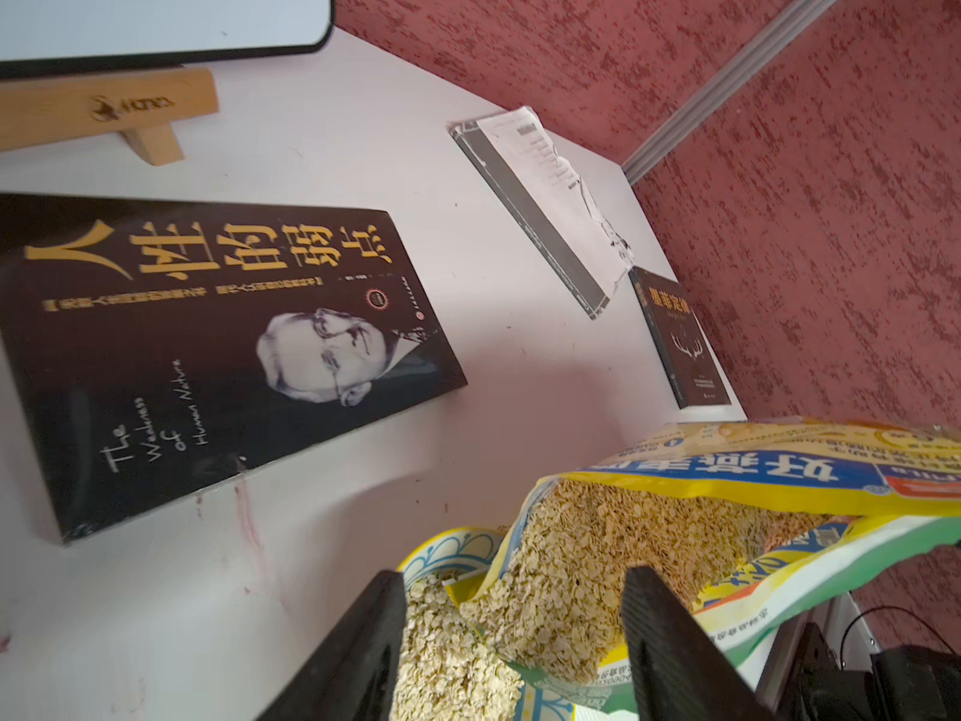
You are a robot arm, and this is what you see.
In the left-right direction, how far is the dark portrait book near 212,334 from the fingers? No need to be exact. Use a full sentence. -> To line the gripper up with the dark portrait book near 212,334, it needs to move 155 millimeters to the left.
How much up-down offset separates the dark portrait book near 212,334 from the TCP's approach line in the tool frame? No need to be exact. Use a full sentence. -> From the hand camera's perspective, the dark portrait book near 212,334 is offset from the gripper centerline by 4 millimeters up.
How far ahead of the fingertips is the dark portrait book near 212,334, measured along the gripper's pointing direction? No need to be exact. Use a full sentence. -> In the gripper's forward direction, the gap from the tips to the dark portrait book near 212,334 measures 128 millimeters.
